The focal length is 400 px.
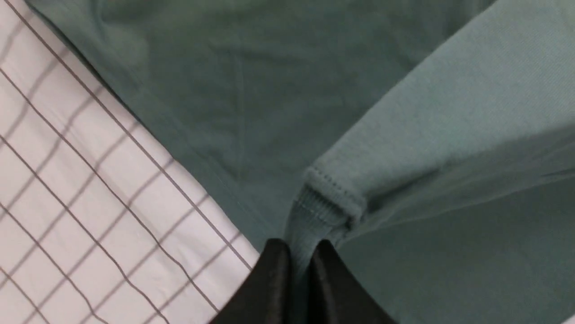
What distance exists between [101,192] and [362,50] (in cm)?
24.5

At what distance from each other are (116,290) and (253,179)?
0.539ft

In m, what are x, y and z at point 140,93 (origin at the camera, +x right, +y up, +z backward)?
(-0.120, 0.059, -0.326)

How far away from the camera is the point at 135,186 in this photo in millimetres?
343

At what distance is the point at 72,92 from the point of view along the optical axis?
1.110ft

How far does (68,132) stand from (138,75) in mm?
83

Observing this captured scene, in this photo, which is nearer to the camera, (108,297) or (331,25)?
(331,25)

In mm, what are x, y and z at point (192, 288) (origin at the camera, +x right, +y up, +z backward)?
(-83, -104, -350)

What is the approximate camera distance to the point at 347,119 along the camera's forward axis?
30.2cm

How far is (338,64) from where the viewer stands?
294mm

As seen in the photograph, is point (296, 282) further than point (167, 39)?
No

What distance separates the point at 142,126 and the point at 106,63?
0.06 metres

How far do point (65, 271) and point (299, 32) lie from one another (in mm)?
293

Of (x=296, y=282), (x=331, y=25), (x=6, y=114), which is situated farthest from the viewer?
(x=6, y=114)

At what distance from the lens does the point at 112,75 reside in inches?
12.93

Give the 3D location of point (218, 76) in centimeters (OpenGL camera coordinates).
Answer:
(-5.5, 7.0, -31.5)

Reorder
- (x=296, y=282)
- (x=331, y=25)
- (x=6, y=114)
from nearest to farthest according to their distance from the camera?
(x=296, y=282)
(x=331, y=25)
(x=6, y=114)

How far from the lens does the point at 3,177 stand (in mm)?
362

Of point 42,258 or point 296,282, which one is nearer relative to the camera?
point 296,282

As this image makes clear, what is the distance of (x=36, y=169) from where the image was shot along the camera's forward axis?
356 mm

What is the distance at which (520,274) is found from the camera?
0.946 feet

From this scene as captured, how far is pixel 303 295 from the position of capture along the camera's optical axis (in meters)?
0.10

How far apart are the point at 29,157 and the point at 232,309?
0.35m
